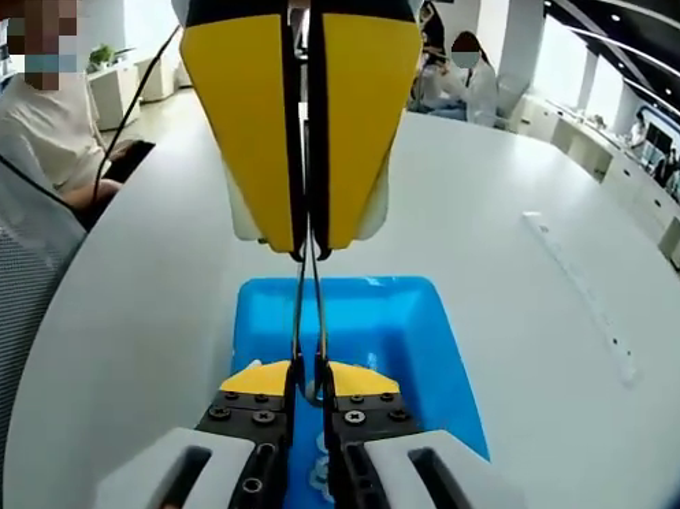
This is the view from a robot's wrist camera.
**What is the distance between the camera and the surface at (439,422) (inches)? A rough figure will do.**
approx. 6 in

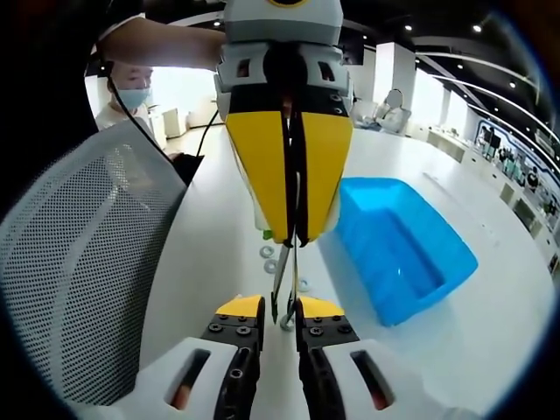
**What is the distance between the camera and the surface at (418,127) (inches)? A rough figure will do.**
approx. 89 in

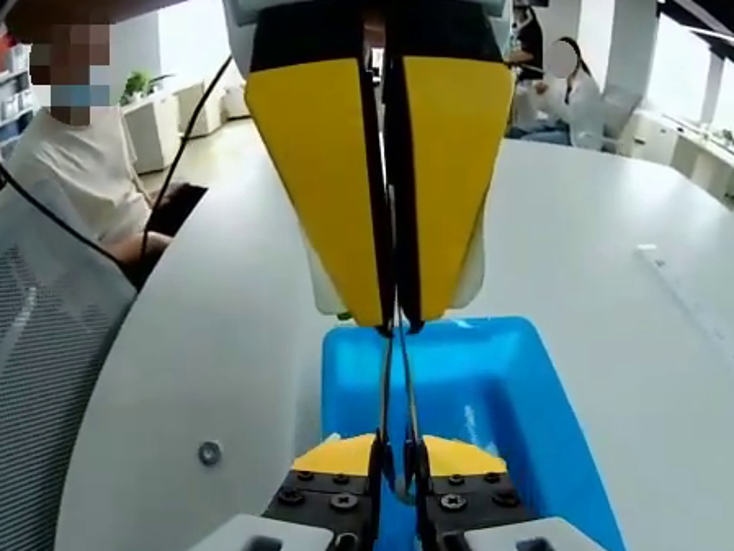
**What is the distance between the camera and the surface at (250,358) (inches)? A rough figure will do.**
approx. 9 in

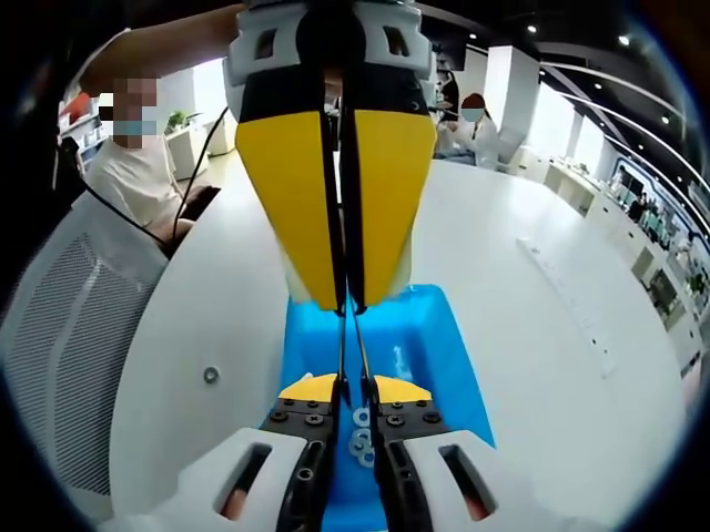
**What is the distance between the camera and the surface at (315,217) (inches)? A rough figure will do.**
approx. 2 in

